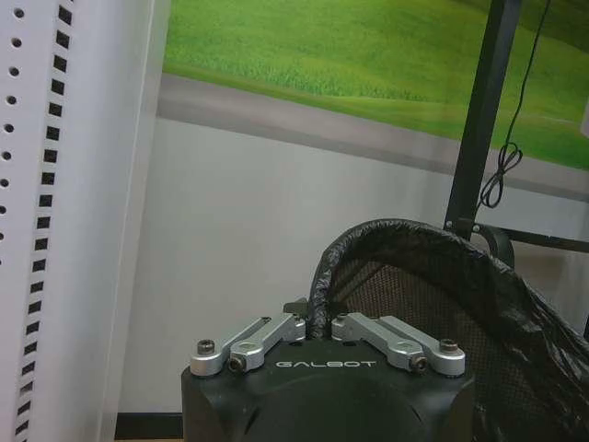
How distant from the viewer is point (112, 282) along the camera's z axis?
1.096 ft

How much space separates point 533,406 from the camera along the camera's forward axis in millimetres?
268

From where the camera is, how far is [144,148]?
0.455m

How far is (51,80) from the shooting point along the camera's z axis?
0.216 meters

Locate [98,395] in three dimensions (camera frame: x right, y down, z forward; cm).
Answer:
(-18.5, 15.9, 33.6)

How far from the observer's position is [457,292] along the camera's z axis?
0.295m

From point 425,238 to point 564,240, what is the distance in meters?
0.488

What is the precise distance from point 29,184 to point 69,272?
0.063 m

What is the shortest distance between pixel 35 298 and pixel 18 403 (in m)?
0.070

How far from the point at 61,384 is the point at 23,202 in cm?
13.0

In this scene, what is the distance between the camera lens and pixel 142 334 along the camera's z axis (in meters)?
0.759

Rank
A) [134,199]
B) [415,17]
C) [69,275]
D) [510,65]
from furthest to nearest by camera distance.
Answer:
[510,65] → [415,17] → [134,199] → [69,275]

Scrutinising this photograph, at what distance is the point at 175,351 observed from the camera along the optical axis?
2.564 ft

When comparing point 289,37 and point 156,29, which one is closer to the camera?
point 156,29

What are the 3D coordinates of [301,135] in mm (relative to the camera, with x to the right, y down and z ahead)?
(12, -194, 783)

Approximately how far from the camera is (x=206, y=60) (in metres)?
0.713

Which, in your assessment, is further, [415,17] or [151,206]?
[415,17]
